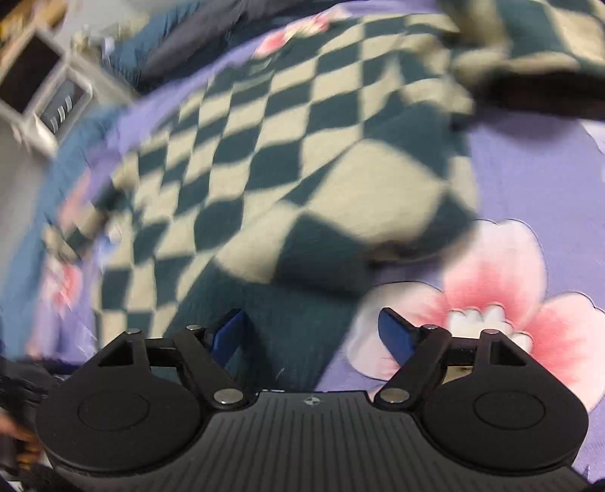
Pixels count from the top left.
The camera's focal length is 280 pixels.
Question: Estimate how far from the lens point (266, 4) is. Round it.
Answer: Point (266, 4) is at a depth of 60 centimeters.

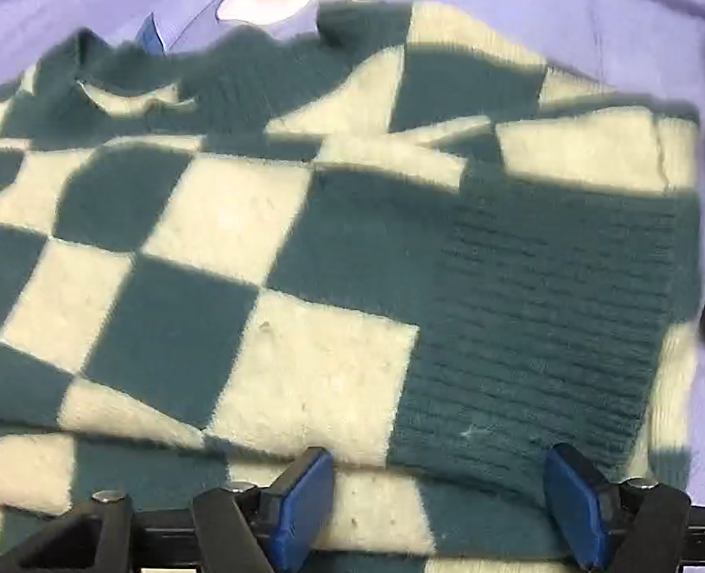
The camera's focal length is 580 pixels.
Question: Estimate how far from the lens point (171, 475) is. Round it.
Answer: Point (171, 475) is at a depth of 17 centimeters.

